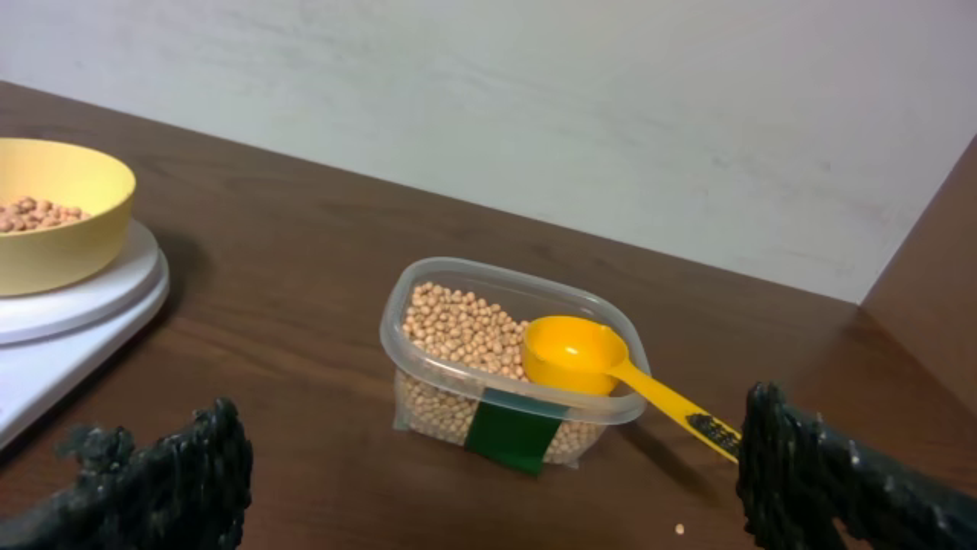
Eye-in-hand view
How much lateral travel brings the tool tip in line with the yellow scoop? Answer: 5.7 centimeters to the right, more or less.
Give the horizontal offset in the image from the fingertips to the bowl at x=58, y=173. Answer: Looks like 27.5 centimeters to the left.
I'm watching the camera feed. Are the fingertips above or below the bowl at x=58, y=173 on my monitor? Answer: In the picture, the fingertips are below the bowl at x=58, y=173.
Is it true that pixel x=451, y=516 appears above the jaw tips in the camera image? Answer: No.
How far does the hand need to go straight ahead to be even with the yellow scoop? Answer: 19.8 centimeters along the approach axis.
